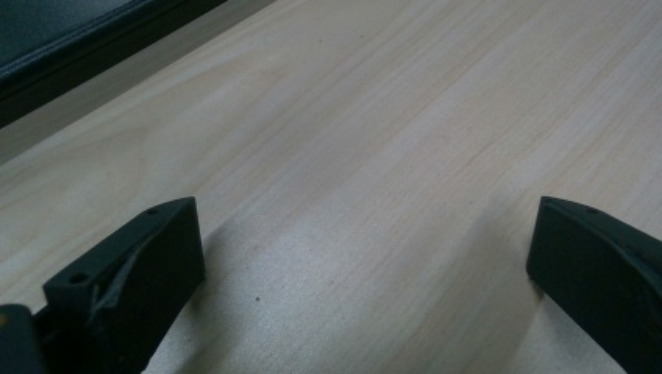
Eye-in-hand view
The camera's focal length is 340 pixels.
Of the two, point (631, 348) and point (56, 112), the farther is point (56, 112).
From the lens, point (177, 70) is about 16.9 cm away.
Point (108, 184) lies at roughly 13.7 cm from the camera.
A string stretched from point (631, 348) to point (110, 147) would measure 18.1 cm.
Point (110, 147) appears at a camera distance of 14.8 cm.
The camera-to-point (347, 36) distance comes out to 17.4 cm.
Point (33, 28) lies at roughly 16.5 cm from the camera.
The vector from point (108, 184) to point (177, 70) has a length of 6.7 cm.
